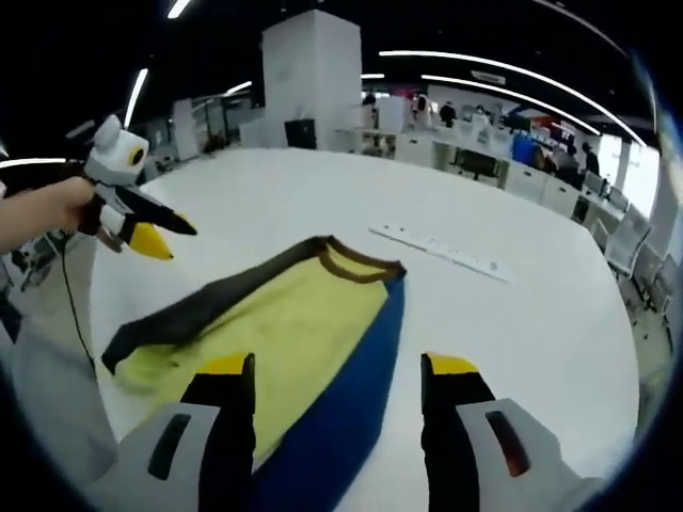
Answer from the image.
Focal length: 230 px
Prompt: Need the closer of pixel column 455, row 104 and pixel column 419, row 159 to the camera.
[1] pixel column 455, row 104
[2] pixel column 419, row 159
Response: [2] pixel column 419, row 159

Prompt: Need the closer of pixel column 286, row 285 and pixel column 243, row 166 to the camera.
[1] pixel column 286, row 285
[2] pixel column 243, row 166
Response: [1] pixel column 286, row 285

Prompt: Need the closer of pixel column 517, row 248 and pixel column 314, row 153 to the camera.
[1] pixel column 517, row 248
[2] pixel column 314, row 153
Response: [1] pixel column 517, row 248

Prompt: What's the range from the camera to pixel column 326, row 352?
[1] 227 mm
[2] 77 mm
[3] 132 mm
Response: [1] 227 mm

Prompt: Taking depth into account, what's the distance between pixel column 517, row 248 and pixel column 326, row 352?
[1] 683 mm
[2] 309 mm
[3] 459 mm
Response: [3] 459 mm

